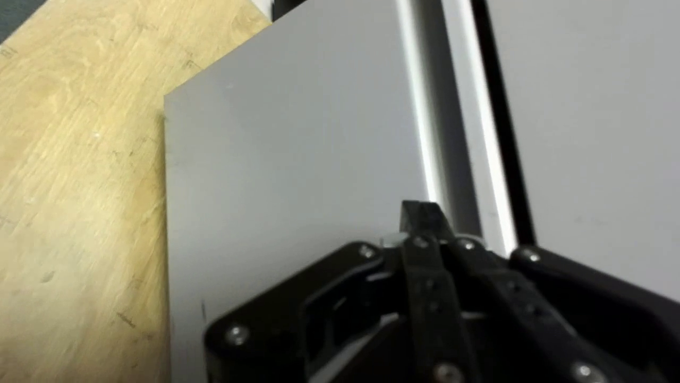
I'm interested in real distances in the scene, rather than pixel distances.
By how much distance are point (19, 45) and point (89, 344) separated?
0.263 m

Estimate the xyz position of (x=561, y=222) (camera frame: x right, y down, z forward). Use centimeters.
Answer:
(10.9, 1.5, 19.5)

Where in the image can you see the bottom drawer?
[298,153]

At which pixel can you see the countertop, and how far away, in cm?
(79, 186), 34.7 cm

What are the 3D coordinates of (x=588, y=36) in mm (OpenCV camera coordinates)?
(126, -80, 200)

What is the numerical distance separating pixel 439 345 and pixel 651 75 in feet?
0.606

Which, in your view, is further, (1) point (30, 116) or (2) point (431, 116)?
(1) point (30, 116)

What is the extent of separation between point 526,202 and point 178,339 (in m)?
0.285

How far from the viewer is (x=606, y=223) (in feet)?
0.603

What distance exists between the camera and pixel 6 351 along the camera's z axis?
0.285 metres

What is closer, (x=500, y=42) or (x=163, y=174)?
(x=500, y=42)

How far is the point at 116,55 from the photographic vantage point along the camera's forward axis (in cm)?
40.0

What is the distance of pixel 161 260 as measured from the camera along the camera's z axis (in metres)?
0.389

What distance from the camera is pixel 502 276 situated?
0.110 meters

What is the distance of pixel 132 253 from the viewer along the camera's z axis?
369 mm

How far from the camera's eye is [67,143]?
0.347 metres

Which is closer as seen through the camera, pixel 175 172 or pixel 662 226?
pixel 662 226

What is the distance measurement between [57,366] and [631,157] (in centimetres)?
41.0

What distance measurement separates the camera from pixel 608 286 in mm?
115
